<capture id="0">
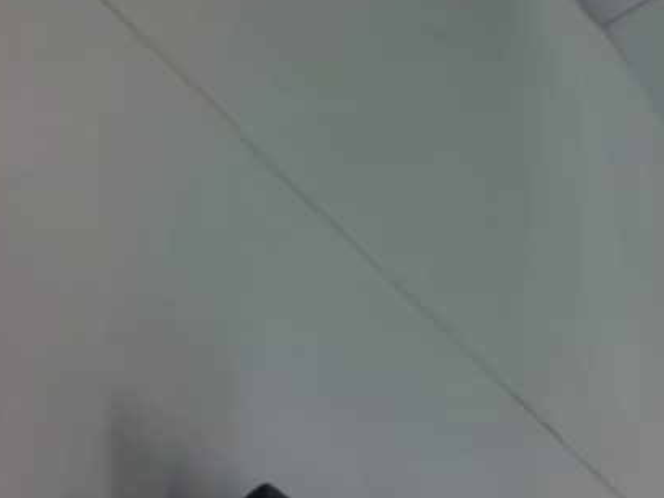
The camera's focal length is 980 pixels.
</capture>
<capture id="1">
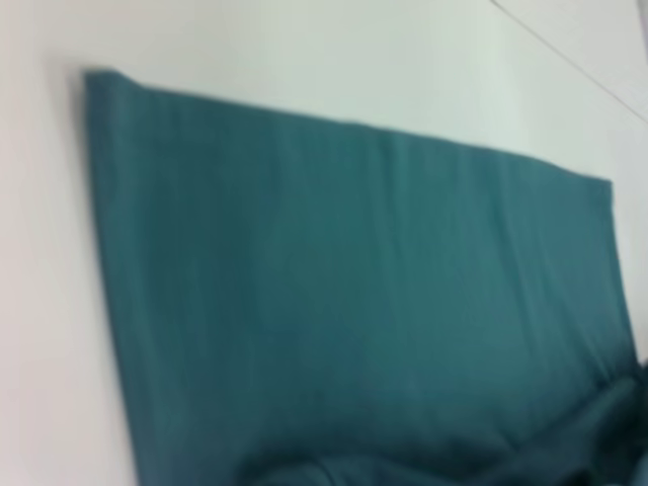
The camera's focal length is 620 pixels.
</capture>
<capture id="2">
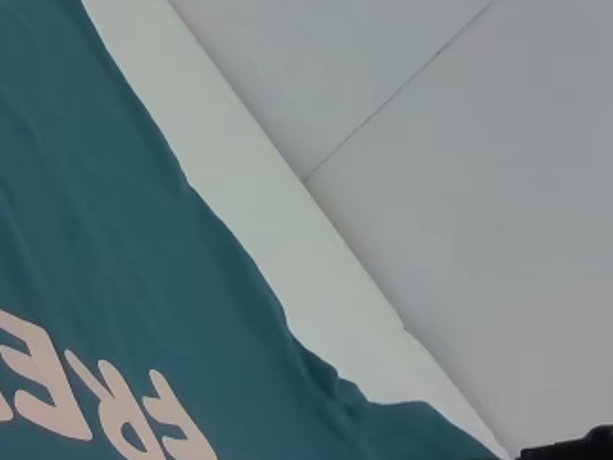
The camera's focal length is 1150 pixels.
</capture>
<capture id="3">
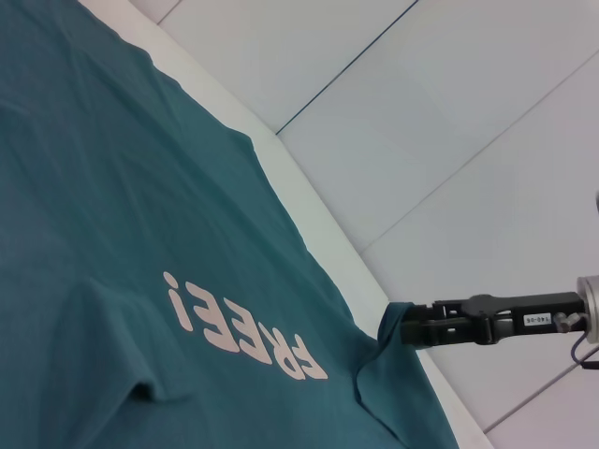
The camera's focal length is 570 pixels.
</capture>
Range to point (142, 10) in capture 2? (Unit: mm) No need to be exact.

1026

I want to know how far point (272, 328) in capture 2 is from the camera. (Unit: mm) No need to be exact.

595

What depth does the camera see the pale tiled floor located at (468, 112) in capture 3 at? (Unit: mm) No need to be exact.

1040

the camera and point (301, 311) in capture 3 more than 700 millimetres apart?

Nope

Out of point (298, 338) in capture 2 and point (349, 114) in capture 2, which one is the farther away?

point (349, 114) in capture 2

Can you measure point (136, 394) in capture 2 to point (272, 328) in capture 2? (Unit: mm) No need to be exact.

181

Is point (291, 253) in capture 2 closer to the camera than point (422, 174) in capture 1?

Nope

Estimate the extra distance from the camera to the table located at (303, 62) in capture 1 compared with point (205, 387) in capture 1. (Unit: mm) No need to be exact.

85

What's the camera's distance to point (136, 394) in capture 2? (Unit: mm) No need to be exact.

420

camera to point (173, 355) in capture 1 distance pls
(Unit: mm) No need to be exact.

231

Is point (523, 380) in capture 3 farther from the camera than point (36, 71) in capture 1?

Yep

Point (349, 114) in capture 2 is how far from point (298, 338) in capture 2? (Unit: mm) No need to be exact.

434

